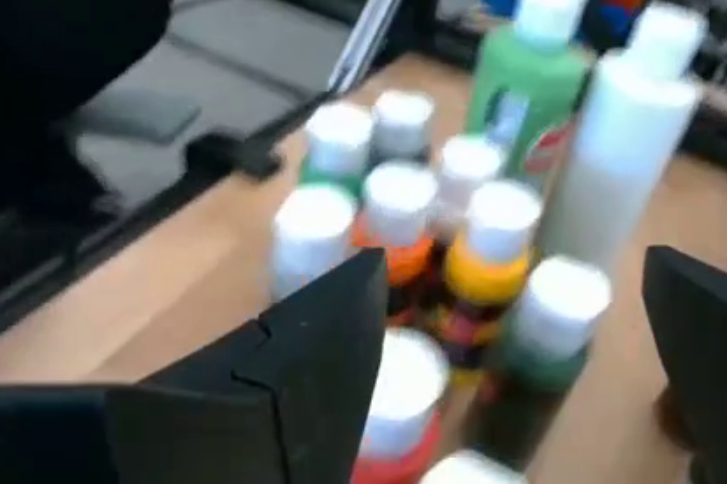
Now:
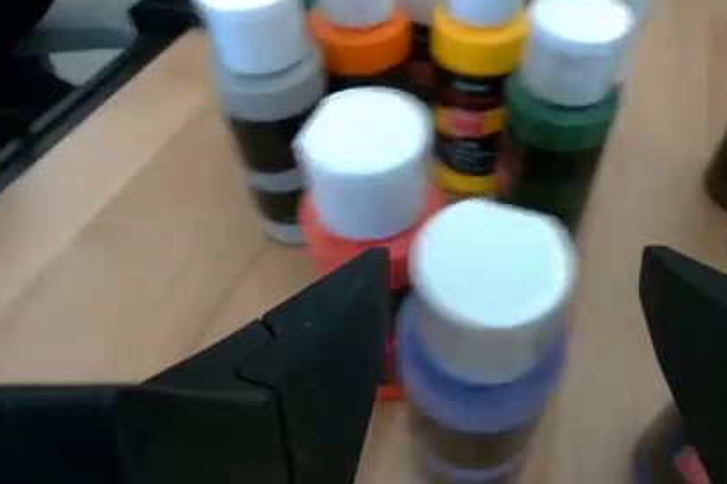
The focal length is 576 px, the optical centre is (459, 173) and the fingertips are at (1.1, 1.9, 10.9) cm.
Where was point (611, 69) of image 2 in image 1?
[585, 336]
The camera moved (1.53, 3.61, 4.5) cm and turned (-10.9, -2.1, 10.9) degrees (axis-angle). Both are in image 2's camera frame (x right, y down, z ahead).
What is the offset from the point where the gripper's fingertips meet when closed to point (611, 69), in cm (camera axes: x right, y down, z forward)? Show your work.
Match in image 1: (585, 336)
Lens distortion: small
Without the rotation = (585, 336) rotated by (10.9, 2.1, -10.9) degrees = (621, 196)
Parallax in y = 196 - 69 = 127 px
Pixels from centre = 196 - 173 = 23 px
Depth = (focal length * move down - pixels from centre * move ahead) / parallax = (576 * 3.61 - 23 * 4.5) / 127 = (2079.36 - 103.5) / 127 = 1975.86 / 127 = 15.6 cm
Right of the camera = (x - centre x) * depth / focal length = (611 - 459) * 15.6 / 576 = 4.1 cm
Down from the camera = (y - centre y) * depth / focal length = (69 - 173) * 15.6 / 576 = -2.8 cm
Offset = (right, down, depth) - fingertips = (4.1, -2.8, 15.6) - (1.1, 1.9, 10.9) = (3.0, -4.7, 4.7) cm
Would closing now pinch that exact spot? no
